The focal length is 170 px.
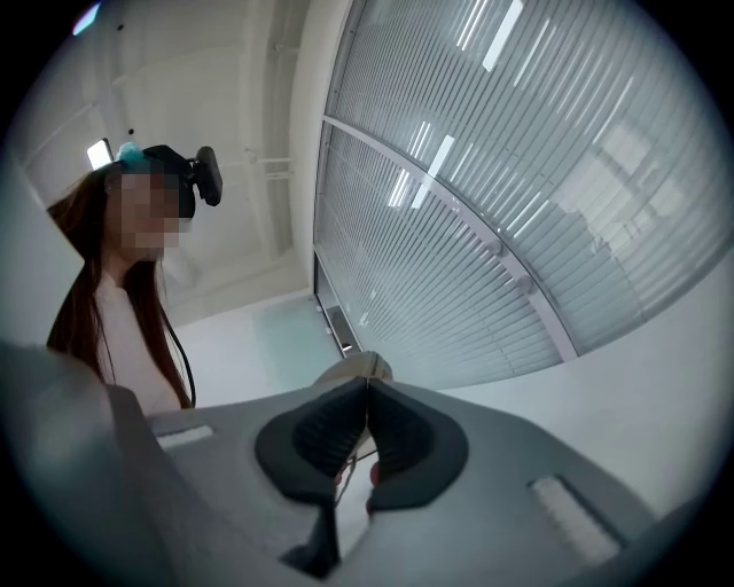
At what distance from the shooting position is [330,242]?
1.294 metres

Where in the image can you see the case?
(360, 368)

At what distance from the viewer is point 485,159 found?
29.1 centimetres

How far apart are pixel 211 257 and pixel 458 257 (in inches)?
129.41

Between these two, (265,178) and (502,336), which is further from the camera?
(265,178)

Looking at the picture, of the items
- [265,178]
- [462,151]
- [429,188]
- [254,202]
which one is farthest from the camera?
[254,202]

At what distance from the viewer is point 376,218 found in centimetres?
72.1

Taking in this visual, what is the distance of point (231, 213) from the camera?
6.084 feet

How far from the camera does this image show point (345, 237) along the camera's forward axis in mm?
1050

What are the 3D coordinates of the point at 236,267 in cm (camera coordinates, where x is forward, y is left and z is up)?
(248.1, 223.1, 39.5)

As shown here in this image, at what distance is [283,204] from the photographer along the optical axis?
220.9 centimetres

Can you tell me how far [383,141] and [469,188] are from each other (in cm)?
39.5

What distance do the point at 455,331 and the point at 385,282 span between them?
384 mm

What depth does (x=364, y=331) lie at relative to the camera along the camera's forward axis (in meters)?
1.150

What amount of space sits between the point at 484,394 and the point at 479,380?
5.7 centimetres

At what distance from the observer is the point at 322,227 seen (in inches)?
53.79

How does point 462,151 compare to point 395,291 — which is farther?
point 395,291

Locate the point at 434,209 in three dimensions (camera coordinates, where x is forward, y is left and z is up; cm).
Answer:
(46.5, -19.1, 24.2)
